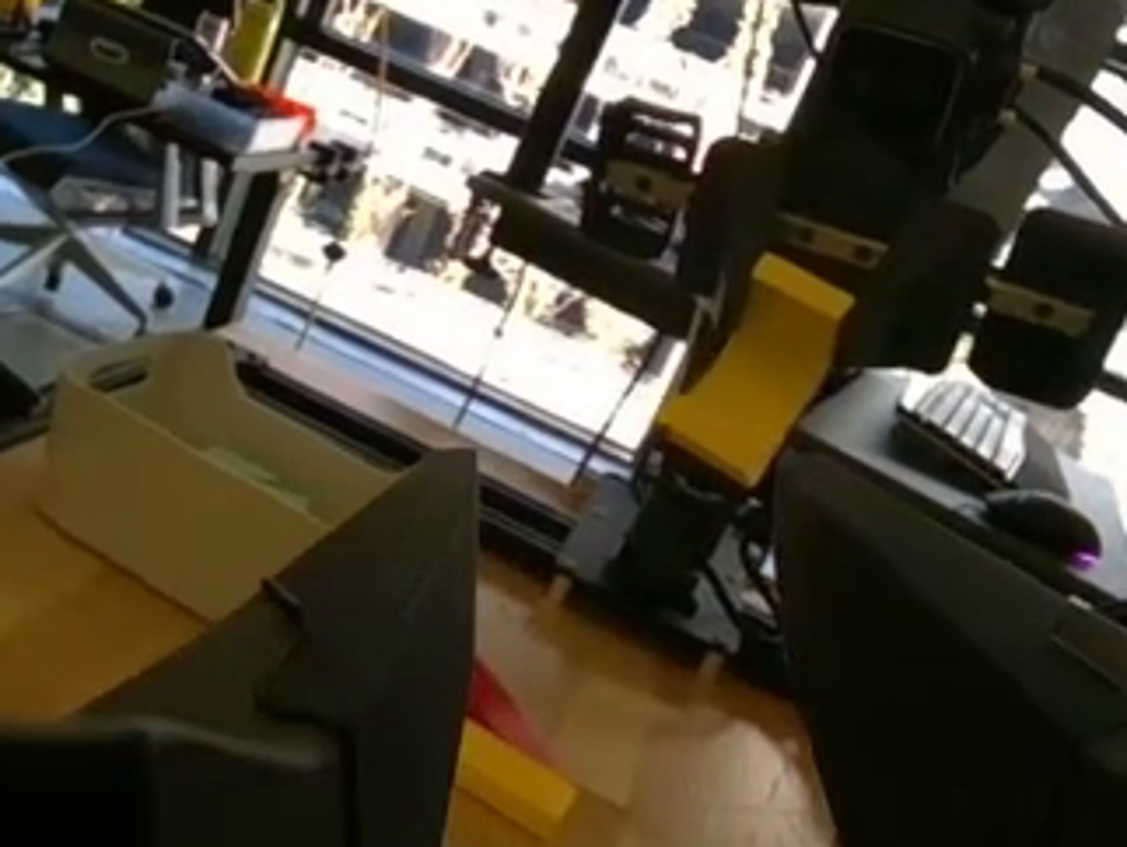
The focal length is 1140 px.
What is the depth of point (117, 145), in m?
2.924
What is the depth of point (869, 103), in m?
0.434
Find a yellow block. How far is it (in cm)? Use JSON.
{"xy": [803, 316], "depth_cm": 40.6}
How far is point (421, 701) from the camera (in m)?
0.077
